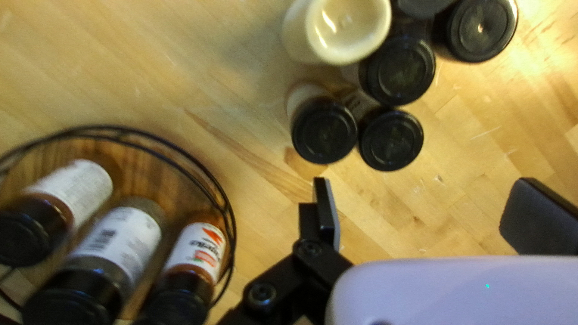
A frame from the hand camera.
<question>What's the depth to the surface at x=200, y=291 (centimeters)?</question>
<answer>22.8 centimeters</answer>
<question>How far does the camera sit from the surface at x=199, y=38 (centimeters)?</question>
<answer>27.9 centimeters</answer>
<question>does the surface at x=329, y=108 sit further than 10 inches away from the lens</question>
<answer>no</answer>
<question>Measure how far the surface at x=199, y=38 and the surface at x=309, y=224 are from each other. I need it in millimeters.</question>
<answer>224 millimeters</answer>
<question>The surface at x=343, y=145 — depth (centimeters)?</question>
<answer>21.1 centimeters</answer>
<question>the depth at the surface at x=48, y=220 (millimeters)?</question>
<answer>200 millimeters</answer>
